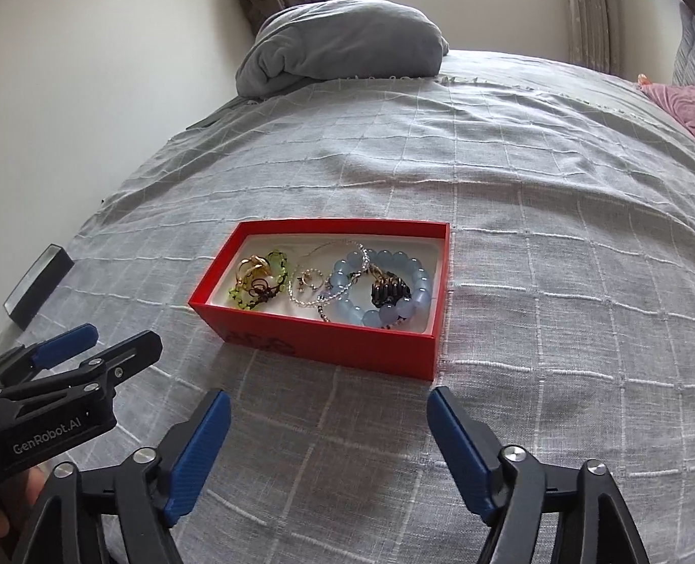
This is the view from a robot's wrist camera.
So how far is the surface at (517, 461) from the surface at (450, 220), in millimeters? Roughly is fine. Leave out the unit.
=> 256
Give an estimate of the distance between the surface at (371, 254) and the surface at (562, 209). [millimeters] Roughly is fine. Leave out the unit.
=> 229
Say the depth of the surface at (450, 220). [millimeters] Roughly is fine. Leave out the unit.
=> 292
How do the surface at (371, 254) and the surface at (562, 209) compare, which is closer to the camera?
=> surface at (371, 254)
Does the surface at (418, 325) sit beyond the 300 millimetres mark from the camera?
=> no
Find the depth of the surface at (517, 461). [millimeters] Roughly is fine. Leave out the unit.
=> 66
